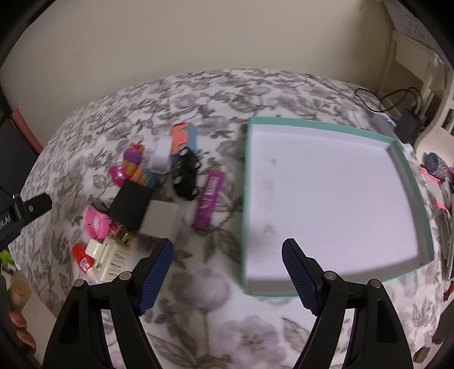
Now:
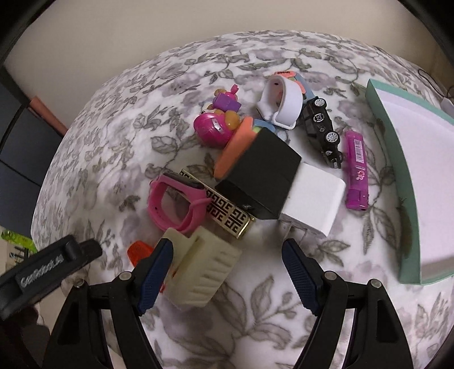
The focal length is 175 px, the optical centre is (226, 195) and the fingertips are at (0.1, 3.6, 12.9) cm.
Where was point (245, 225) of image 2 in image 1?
[126, 236]
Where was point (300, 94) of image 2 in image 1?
[169, 148]
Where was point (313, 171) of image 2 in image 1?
[159, 204]
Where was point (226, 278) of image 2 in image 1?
[123, 265]
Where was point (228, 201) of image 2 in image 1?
[118, 221]
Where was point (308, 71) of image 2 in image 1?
[210, 116]
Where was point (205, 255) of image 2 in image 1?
[111, 252]
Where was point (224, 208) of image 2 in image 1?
[117, 225]
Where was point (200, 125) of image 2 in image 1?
[111, 173]
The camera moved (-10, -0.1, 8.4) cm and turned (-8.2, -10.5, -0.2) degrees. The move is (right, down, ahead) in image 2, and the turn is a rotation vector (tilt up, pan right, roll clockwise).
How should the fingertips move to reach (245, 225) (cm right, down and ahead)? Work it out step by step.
In image 1: (126, 236)
Lens distortion: too large to triangulate
Depth ≈ 12.3 cm
Right of the camera = (x − centre x) × depth ÷ focal length = (245 − 226) × 12.3 ÷ 175 = 1.3 cm
Down from the camera = (y − centre y) × depth ÷ focal length = (225 − 195) × 12.3 ÷ 175 = 2.1 cm
Offset = (right, down, depth) − fingertips = (1.3, 2.1, 12.3) − (0.1, 3.6, 12.9) = (1.2, -1.5, -0.6) cm
Is that point where the fingertips would close? maybe
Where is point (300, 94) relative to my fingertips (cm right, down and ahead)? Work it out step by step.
In image 1: (169, 148)
Lens distortion: too large to triangulate
Depth ≈ 12.5 cm
Right of the camera ≈ 6.6 cm
Down from the camera ≈ -8.9 cm
Offset = (right, down, depth) − fingertips = (6.6, -8.9, 12.5) − (0.1, 3.6, 12.9) = (6.5, -12.5, -0.4) cm
Is that point where the fingertips would close? no
